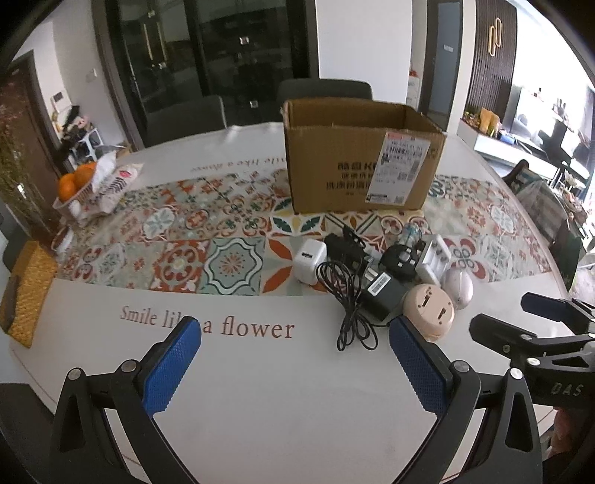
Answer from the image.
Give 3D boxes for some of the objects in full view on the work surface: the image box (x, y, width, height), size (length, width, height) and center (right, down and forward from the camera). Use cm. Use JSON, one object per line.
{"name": "white charger", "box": [293, 239, 34, 47], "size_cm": [4.3, 3.1, 4.6], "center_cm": [1.7, 2.9, 28.8]}
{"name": "black coiled cable", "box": [316, 261, 71, 90], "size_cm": [12.8, 5.7, 3.3], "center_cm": [6.1, 6.8, 26.1]}

